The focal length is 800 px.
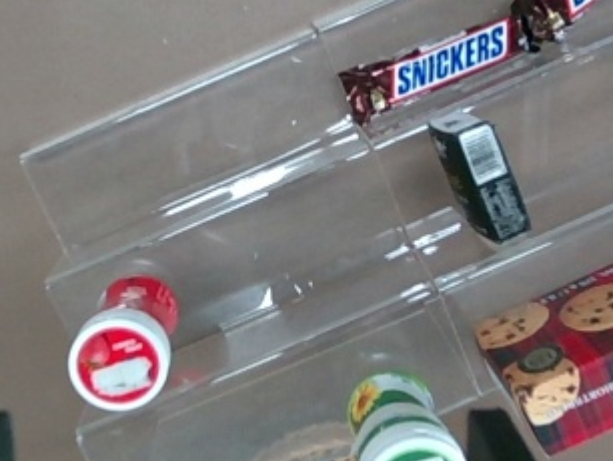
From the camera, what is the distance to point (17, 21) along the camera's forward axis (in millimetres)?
552

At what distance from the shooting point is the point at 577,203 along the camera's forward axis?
0.601 metres

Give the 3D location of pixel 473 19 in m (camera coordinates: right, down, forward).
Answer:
(0.122, -0.154, 0.569)

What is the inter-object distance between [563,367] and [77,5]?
1.308 feet

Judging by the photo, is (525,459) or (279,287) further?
(279,287)

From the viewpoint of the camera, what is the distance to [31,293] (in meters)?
0.599

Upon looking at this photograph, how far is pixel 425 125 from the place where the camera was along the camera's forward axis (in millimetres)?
552

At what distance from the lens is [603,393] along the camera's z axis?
15.22 inches

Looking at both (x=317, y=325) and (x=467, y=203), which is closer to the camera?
(x=467, y=203)

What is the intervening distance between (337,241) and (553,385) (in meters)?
0.244

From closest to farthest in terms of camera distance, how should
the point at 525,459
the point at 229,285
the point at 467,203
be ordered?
the point at 525,459, the point at 467,203, the point at 229,285

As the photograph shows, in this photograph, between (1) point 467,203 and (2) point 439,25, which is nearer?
(1) point 467,203

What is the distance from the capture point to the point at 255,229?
1.965 feet

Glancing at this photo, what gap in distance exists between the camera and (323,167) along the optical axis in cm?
58.7

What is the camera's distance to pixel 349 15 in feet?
1.854

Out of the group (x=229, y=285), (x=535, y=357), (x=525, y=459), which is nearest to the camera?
(x=525, y=459)

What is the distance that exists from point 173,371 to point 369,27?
11.07 inches

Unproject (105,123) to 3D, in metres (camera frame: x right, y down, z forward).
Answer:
(-0.146, -0.077, 0.569)

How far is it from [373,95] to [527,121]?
0.154 metres

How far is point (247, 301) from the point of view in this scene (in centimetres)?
61.2

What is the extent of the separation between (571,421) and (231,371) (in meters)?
0.211

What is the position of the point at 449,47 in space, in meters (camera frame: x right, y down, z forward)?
(0.091, -0.117, 0.499)
